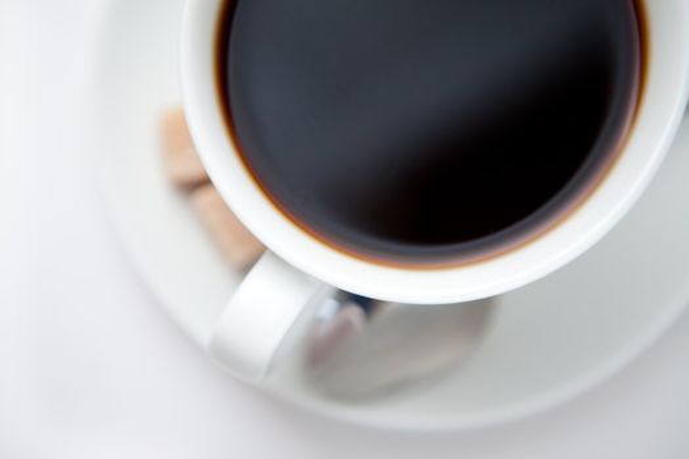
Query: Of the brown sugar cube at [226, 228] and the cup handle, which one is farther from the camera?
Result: the brown sugar cube
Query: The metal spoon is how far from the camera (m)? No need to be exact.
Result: ~0.26 meters
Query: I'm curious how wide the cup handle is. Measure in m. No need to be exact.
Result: ~0.01 meters
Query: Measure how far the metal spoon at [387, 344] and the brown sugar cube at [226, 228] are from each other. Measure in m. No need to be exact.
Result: ~0.04 meters
